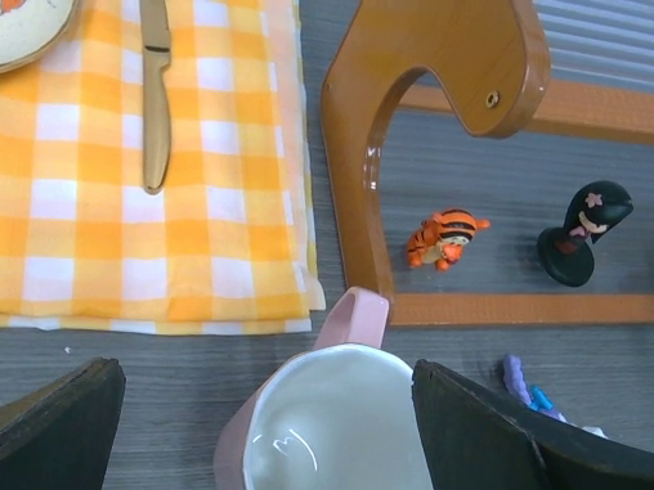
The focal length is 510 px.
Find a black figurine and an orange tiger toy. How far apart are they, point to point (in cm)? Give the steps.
Black figurine: at (601, 205), depth ~ 31.4 cm
Orange tiger toy: at (438, 243), depth ~ 29.2 cm
Difference in the image plane ~ 11.4 cm
Depth difference = 31.4 - 29.2 = 2.2 cm
Straight-line distance = sqrt(difference in the image plane**2 + depth difference**2) = sqrt(11.4**2 + 2.2**2) = 11.6 cm
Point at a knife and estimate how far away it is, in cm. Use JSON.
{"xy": [155, 140], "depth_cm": 31.7}
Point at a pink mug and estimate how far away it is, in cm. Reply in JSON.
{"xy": [321, 470], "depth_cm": 26.6}
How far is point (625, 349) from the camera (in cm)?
37.1
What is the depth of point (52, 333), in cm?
26.7
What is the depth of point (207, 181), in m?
0.32
